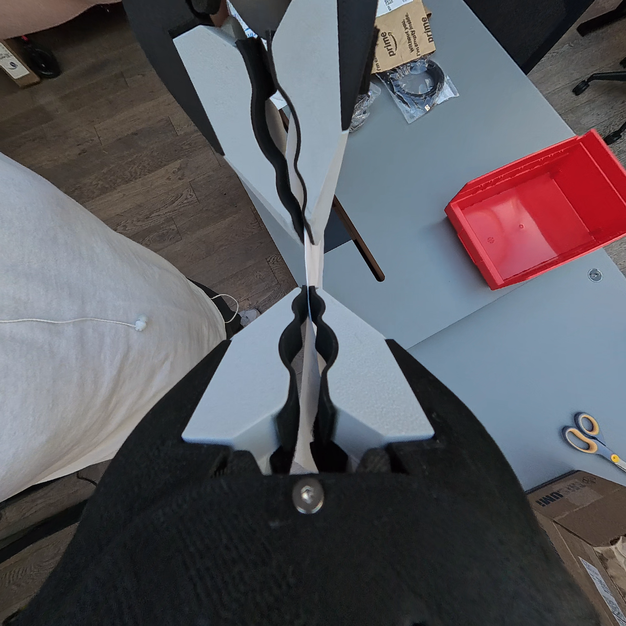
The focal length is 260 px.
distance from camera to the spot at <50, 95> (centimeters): 173.8
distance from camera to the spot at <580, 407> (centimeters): 62.1
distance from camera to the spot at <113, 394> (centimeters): 29.3
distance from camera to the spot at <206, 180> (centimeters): 160.6
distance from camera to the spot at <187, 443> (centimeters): 6.3
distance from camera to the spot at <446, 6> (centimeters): 70.1
